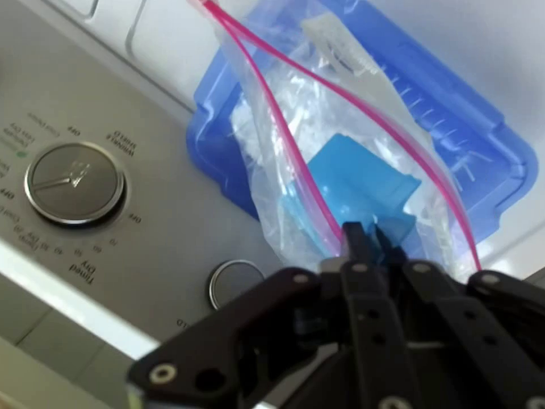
Depth reading at the spot at (443, 387)? A rough figure will do.
3 inches
Am I right that the spot at (176, 57) is closer to the camera than the spot at (42, 219), or not?
no
I wonder if the spot at (83, 239) is further away from the camera than the blue tray at pixel (444, 84).
yes
For this image, determine the depth of the spot at (45, 194). A rough figure will do.
13 inches
Work out how far the spot at (454, 120) is from the camera's viewpoint. A rough figure will do.
12 inches
